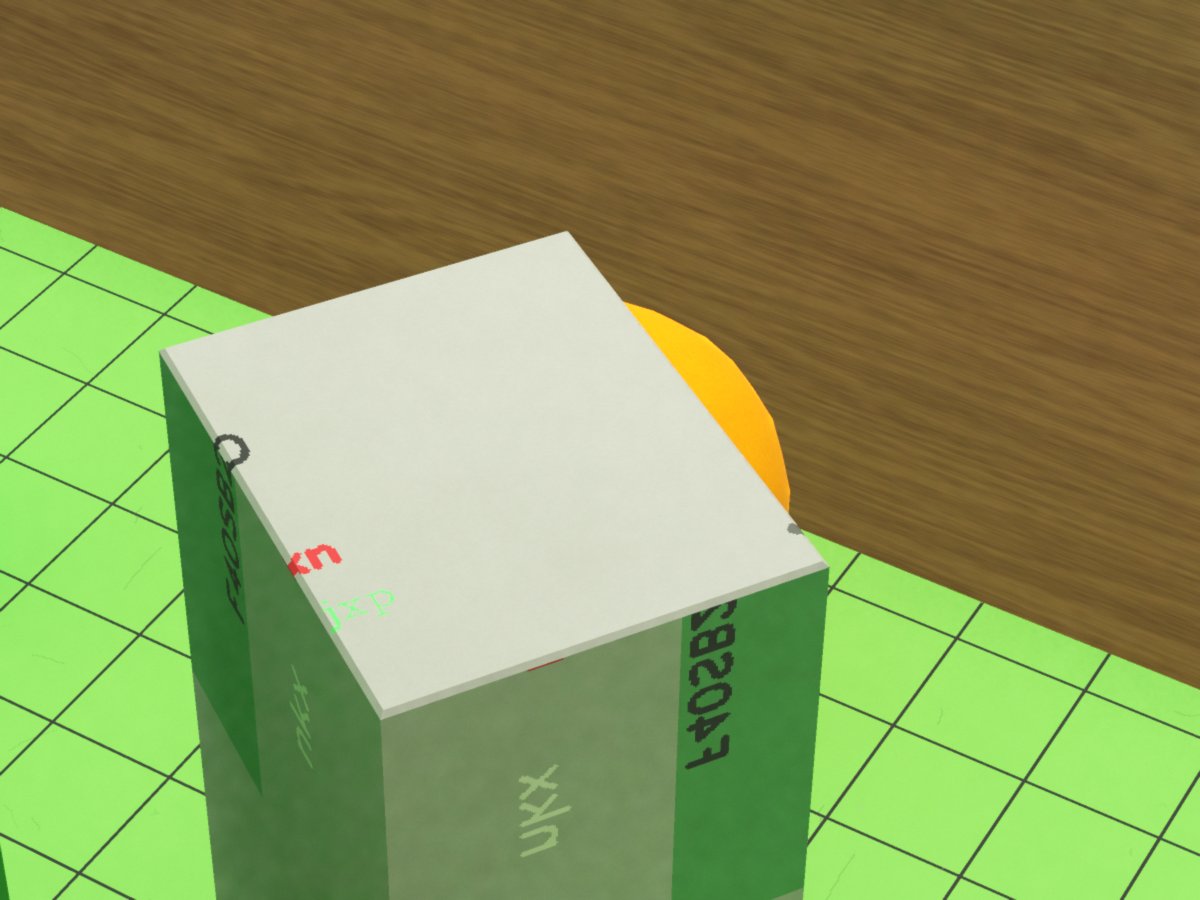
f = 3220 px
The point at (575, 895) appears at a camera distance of 0.469 meters.
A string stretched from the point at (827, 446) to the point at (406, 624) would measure 0.401 meters.
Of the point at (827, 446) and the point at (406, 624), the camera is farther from the point at (827, 446).
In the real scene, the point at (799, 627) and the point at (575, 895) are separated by 0.053 meters, point to point.
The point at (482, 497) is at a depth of 0.457 meters.
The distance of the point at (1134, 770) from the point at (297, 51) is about 0.343 meters.
